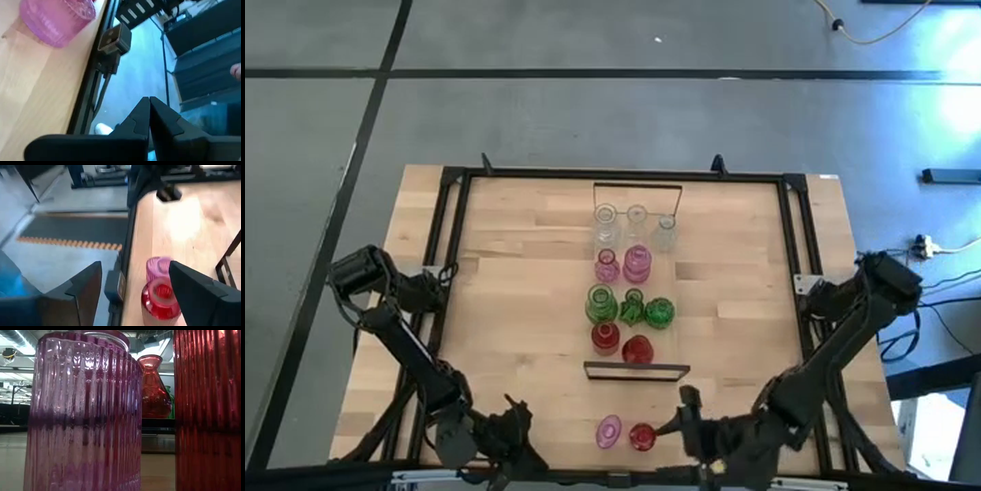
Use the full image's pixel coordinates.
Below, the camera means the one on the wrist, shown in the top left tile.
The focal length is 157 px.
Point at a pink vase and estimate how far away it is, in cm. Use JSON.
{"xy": [57, 11], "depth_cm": 16.2}
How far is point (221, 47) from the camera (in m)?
2.540
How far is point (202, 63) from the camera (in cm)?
250.6
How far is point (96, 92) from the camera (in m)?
0.223
